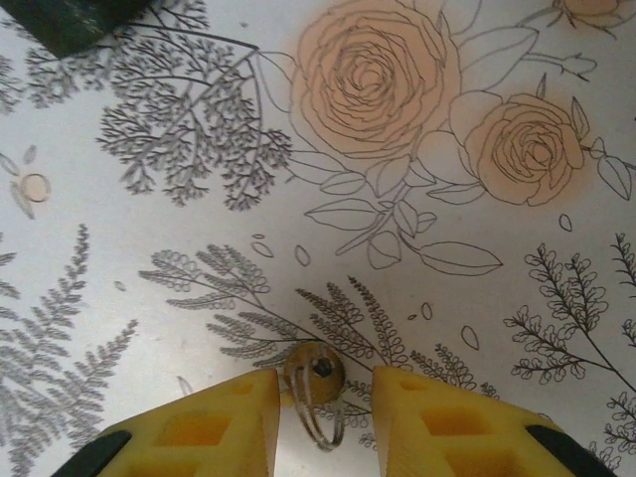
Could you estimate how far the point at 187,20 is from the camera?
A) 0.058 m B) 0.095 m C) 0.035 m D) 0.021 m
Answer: B
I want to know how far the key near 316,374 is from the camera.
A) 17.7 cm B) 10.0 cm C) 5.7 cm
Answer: B
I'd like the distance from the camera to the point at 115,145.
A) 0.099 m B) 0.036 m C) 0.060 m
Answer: A
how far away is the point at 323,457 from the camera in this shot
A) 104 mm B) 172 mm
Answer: A
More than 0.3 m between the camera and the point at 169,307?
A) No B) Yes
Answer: A
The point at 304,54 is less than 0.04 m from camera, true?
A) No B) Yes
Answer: A
